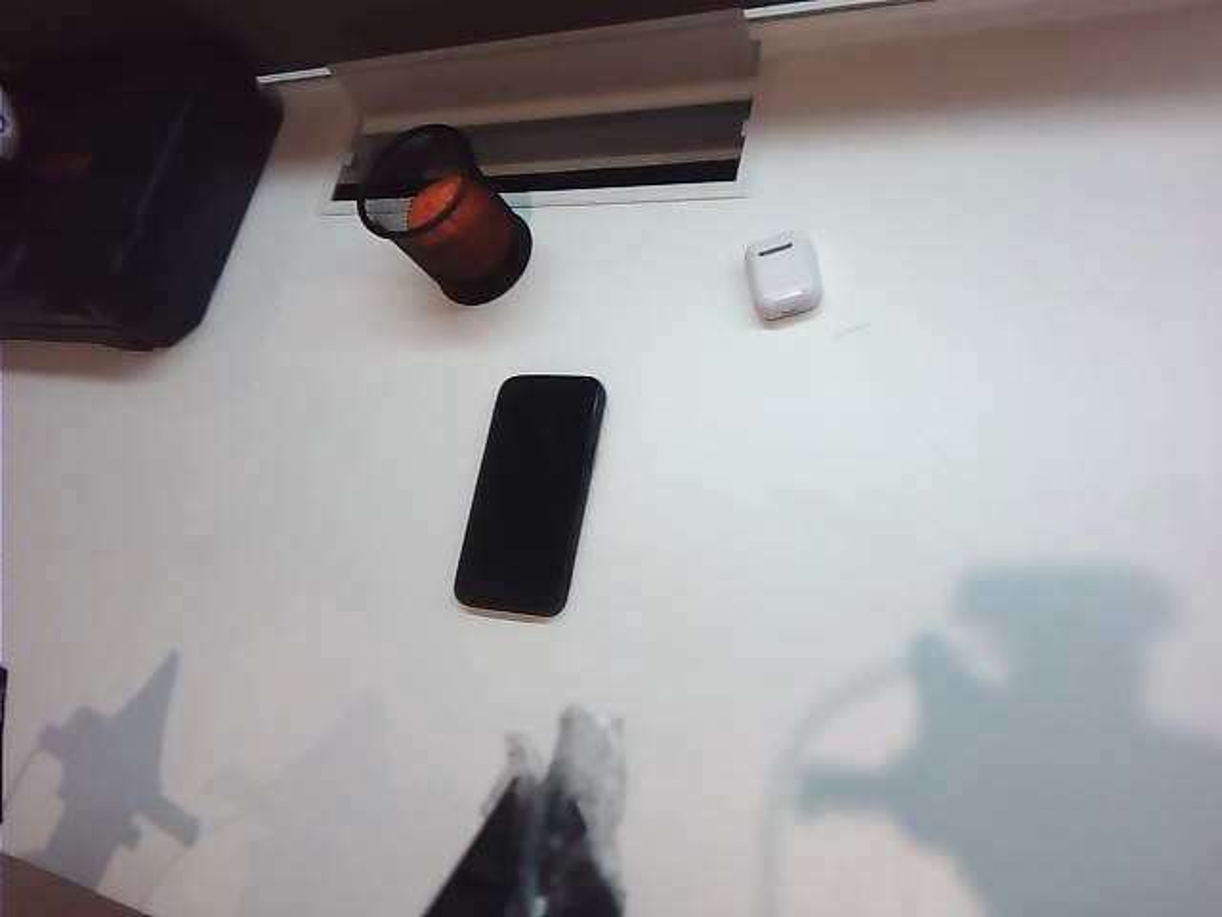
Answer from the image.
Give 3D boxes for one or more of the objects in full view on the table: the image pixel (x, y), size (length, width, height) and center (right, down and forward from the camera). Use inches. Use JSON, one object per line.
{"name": "black mesh cup", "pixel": [426, 193], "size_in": [4.7, 3.5, 3.6], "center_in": [-4.9, -7.2, 25.5]}

